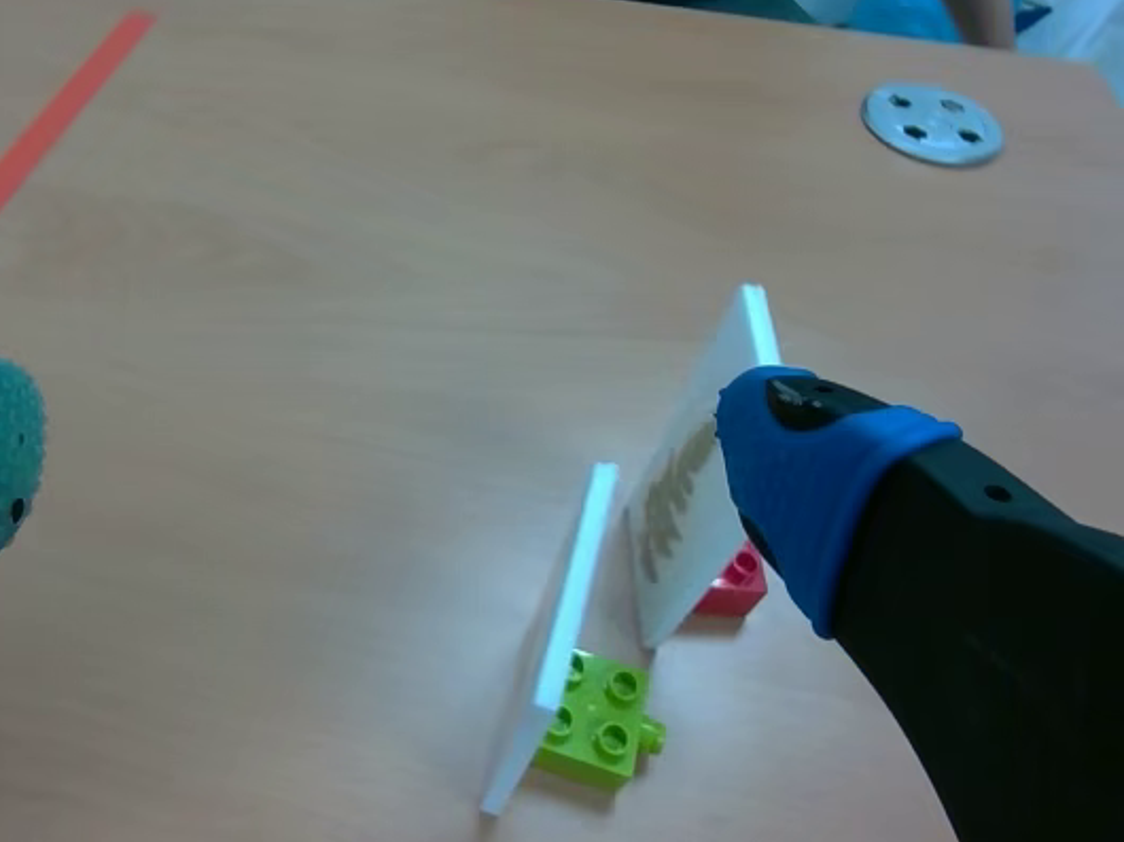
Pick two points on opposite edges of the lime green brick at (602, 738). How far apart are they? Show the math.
Actual size ≈ 3.6 cm
Opposite edges: (587, 782), (628, 667)
Size in the image = √((628 − 587)² + (782 − 667)²) = 122 px
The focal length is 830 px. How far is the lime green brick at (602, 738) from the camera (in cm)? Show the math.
Depth = focal length × actual size / size in the image = 830 × 3.6 / 122 = 24.5 cm
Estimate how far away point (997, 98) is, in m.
0.50
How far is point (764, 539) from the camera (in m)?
0.11
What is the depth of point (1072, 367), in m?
0.37
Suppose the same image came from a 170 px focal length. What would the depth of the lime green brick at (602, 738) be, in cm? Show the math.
Depth = focal length × actual size / size in the image = 170 × 3.6 / 122 = 5.0 cm
